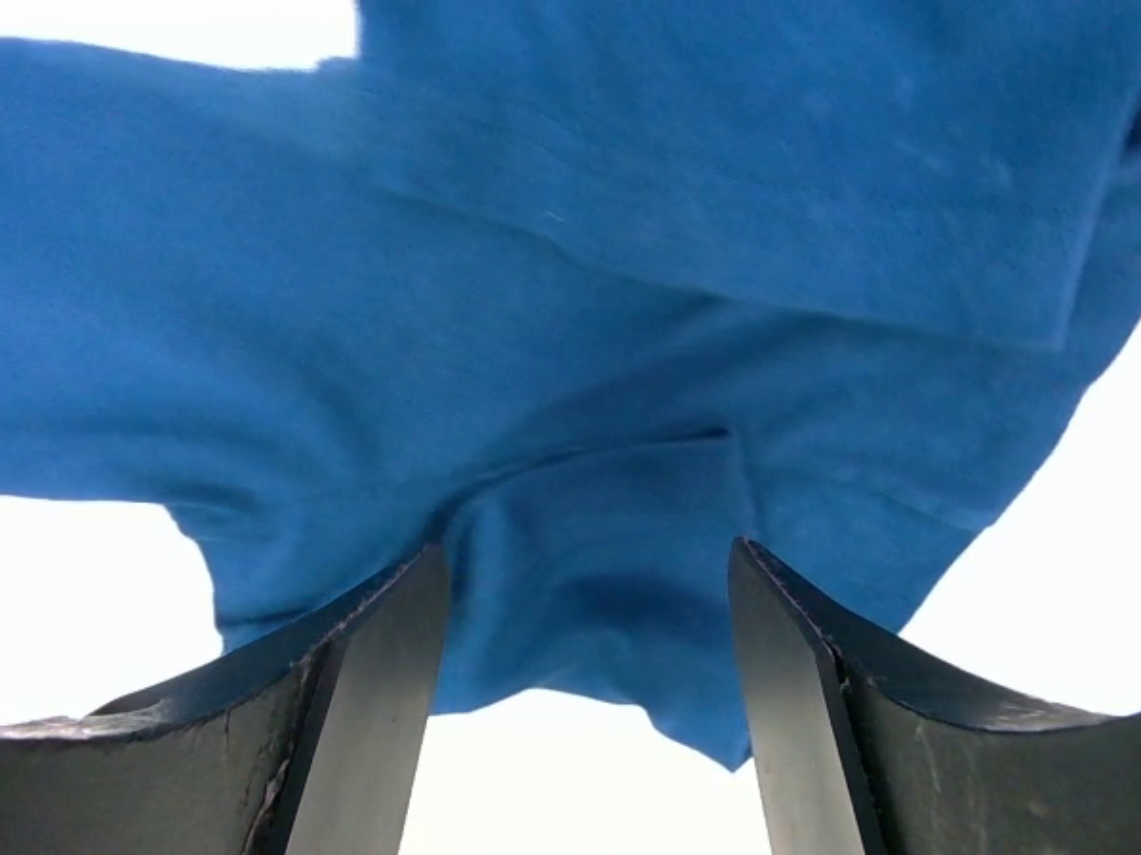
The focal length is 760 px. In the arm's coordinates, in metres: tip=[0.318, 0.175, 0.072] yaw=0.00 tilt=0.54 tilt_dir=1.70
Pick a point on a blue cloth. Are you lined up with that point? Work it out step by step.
Blue cloth: pixel (578, 294)
Spot straight below the gripper: (605, 487)
Error right in the picture ≈ -0.005 m
Error up in the picture ≈ 0.047 m
Picture right, in the arm's axes = (cos(yaw), sin(yaw)) = (cos(0.00), sin(0.00)) = (1.000, 0.000)
Picture up, in the arm's axes = (-sin(yaw), cos(yaw)) = (0.000, 1.000)
Move = error right × picture right + error up × picture up = -0.005 × (1.000, 0.000) + 0.047 × (0.000, 1.000) = (-0.005, 0.047) m
New position = tip + move = (0.318, 0.175) + (-0.005, 0.047) = (0.313, 0.222) m
Distance to move = √((-0.005)² + 0.047²) = 0.047 m
Lined up (within 0.02 m)? 0.047 ≥ 0.02, so no
